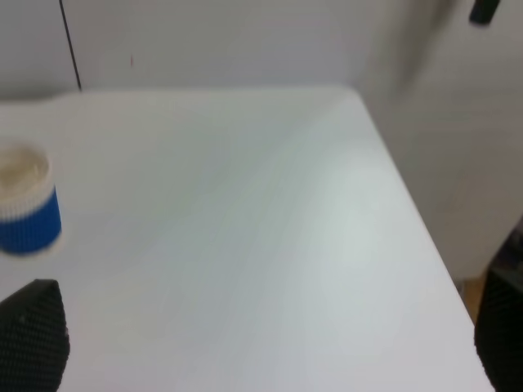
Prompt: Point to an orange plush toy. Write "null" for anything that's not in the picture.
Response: null

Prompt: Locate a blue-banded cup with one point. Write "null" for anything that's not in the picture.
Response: (25, 202)

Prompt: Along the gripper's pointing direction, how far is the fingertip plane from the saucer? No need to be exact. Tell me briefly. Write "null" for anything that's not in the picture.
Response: null

